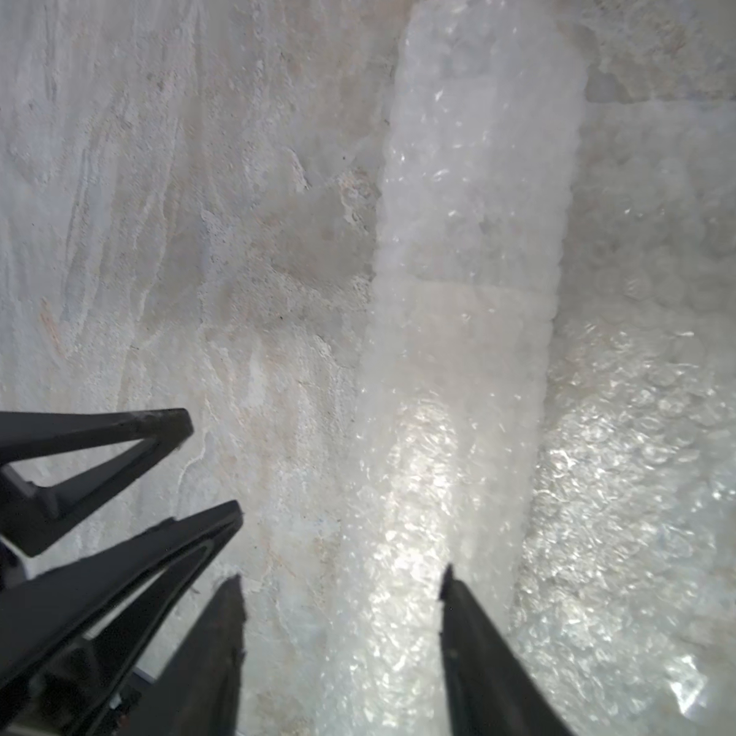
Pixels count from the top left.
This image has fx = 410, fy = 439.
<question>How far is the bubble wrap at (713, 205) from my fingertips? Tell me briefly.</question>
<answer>17.9 cm away.</answer>
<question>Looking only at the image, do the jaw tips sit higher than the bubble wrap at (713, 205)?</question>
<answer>No.</answer>
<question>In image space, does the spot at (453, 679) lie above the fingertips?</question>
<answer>No.</answer>
